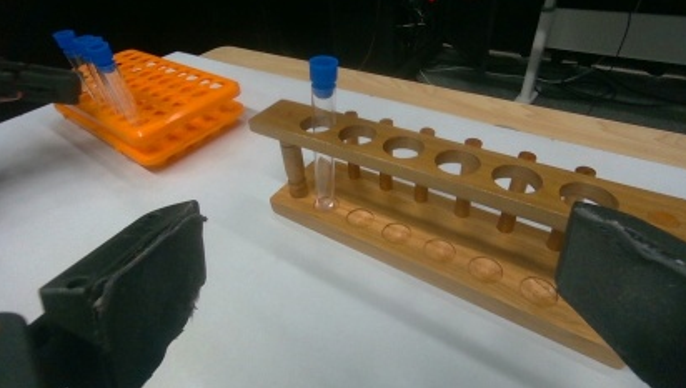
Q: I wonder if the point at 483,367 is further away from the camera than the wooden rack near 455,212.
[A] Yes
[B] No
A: [B]
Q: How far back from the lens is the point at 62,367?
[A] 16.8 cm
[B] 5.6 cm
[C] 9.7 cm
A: [B]
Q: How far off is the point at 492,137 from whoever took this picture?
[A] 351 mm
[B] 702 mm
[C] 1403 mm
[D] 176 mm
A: [A]
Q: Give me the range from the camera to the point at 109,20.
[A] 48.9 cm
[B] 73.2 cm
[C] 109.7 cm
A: [C]
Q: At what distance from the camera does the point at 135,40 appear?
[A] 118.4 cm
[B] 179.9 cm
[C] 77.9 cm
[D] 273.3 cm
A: [A]
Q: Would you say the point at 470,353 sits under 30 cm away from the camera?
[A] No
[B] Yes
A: [B]
